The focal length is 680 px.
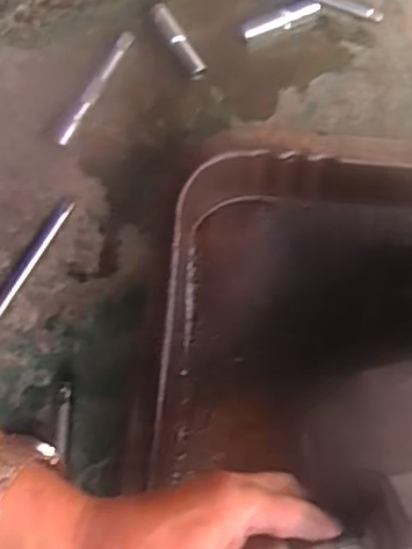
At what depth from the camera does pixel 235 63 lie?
0.639 m

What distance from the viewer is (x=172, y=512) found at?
13.51 inches

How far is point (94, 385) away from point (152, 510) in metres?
0.263

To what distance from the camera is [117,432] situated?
1.916ft

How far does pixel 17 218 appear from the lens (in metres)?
0.626

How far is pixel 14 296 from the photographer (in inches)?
24.31

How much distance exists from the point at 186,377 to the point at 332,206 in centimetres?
19.4

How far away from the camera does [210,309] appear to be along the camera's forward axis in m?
0.599

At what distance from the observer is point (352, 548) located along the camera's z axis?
1.276ft

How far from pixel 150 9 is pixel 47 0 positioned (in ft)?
0.344

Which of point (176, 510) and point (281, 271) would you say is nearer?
point (176, 510)

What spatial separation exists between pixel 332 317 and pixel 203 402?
127 millimetres

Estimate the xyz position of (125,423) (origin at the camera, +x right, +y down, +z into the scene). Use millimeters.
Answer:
(-62, 116, 586)

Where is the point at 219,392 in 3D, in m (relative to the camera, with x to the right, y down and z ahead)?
(0.013, 0.095, 0.590)

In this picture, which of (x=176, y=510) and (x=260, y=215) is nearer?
(x=176, y=510)

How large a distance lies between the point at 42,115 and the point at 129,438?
292 mm

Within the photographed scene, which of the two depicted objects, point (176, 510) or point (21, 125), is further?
point (21, 125)

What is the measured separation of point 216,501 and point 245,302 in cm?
26.5

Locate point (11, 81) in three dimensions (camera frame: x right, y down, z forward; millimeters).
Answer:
(-181, -180, 639)

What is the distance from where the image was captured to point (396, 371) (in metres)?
0.448

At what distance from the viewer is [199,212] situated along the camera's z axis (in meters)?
0.588
